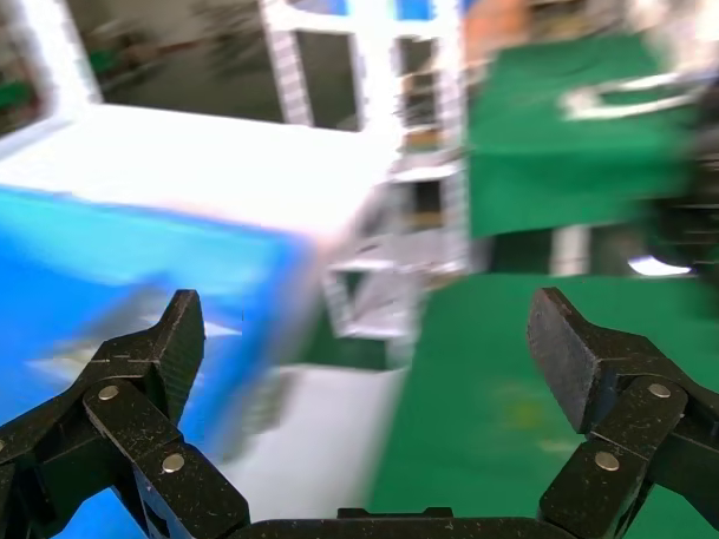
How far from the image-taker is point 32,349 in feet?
1.13

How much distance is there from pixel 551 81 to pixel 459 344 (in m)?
1.30

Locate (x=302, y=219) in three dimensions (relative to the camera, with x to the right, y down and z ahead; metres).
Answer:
(-0.058, -0.050, 0.519)

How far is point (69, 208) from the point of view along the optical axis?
39.0cm

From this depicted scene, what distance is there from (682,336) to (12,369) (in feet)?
2.43

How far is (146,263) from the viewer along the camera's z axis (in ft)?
1.30

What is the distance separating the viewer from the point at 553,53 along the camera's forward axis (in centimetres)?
197.8

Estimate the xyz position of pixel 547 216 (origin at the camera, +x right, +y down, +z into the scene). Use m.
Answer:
(0.516, -0.147, 1.452)

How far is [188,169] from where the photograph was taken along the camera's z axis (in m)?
0.60

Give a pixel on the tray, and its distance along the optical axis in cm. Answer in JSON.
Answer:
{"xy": [5, 288], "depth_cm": 39.6}

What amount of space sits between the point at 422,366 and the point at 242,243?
396mm

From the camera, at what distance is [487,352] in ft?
2.31

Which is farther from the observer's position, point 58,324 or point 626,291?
point 626,291

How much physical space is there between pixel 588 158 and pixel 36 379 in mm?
1329

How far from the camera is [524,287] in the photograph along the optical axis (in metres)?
0.81

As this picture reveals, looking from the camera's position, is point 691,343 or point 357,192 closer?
point 357,192

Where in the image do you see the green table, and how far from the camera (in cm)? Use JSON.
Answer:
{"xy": [470, 394], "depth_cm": 64.9}

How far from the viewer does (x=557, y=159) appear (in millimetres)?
1365

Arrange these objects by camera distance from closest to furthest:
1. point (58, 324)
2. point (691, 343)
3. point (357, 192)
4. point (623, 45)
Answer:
point (58, 324) < point (357, 192) < point (691, 343) < point (623, 45)
